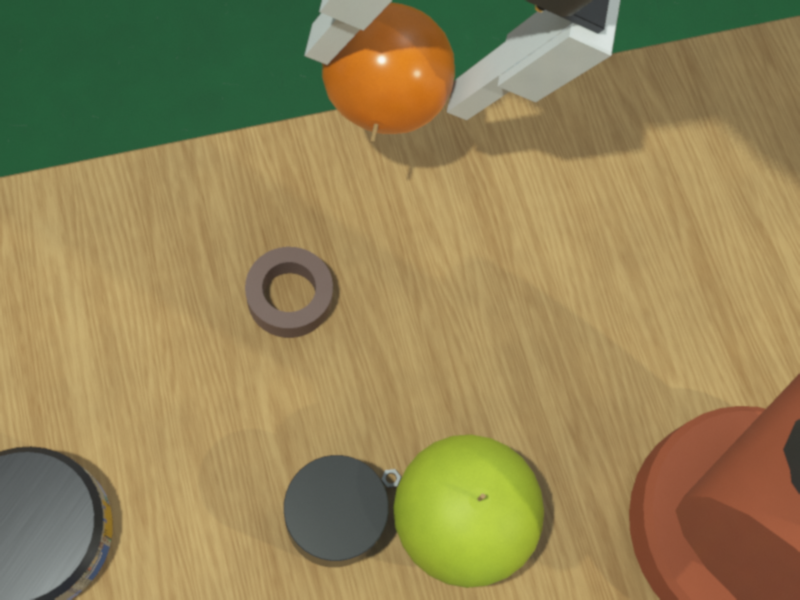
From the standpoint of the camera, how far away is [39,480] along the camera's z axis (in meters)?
0.52

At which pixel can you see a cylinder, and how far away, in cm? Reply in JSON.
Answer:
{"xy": [335, 510], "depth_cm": 52.3}

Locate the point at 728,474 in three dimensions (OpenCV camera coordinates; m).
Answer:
(0.150, 0.079, 0.448)

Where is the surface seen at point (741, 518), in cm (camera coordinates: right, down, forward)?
(15.0, 9.6, 43.1)

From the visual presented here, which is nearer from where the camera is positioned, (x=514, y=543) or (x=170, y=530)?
(x=514, y=543)

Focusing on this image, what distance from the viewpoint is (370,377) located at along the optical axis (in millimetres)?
590

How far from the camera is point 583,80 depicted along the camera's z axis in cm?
67.6

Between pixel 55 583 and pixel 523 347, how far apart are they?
29.6 centimetres

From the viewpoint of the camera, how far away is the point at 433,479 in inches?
19.85

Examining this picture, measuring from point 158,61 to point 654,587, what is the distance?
3.422ft

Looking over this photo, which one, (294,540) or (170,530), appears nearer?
(294,540)

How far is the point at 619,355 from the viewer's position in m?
0.61

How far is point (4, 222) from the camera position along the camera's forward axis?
605 millimetres

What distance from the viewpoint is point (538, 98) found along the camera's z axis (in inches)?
19.51

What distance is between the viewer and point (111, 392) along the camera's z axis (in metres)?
0.57

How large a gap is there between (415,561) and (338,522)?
0.149ft

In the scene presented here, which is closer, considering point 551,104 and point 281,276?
point 281,276

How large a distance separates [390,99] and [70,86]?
936 millimetres
